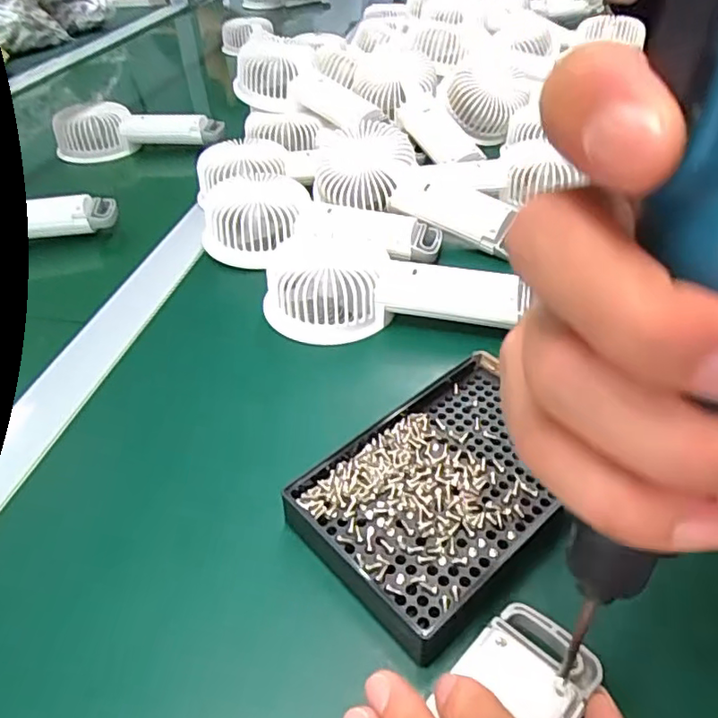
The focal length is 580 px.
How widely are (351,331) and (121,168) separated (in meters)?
0.411

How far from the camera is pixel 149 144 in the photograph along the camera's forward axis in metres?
0.613

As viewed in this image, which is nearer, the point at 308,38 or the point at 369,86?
the point at 369,86

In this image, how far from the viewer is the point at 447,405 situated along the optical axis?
30.5 centimetres

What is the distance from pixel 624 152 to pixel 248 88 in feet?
1.776

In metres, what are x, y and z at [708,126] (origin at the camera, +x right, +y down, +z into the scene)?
(0.057, -0.038, 0.093)

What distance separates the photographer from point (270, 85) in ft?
1.810

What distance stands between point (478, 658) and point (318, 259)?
0.252 m

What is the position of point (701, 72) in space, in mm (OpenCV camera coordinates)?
(53, -45, 90)

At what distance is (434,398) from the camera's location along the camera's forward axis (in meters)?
0.310

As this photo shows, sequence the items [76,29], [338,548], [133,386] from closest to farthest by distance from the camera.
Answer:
[338,548], [133,386], [76,29]

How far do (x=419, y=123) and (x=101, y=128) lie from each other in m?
0.328

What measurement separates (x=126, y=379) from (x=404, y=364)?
6.55 inches

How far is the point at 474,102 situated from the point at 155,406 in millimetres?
427

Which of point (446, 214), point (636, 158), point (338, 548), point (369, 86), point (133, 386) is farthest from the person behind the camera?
point (369, 86)

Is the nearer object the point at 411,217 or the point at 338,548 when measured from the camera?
the point at 338,548

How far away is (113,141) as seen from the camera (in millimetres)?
603

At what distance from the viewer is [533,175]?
467 millimetres

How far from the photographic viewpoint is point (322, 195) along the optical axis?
449 mm

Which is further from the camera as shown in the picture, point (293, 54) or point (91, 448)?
point (293, 54)

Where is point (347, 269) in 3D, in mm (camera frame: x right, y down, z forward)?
(-7, -58, 369)

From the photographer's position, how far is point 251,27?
34.34 inches

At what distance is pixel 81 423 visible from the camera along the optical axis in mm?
310
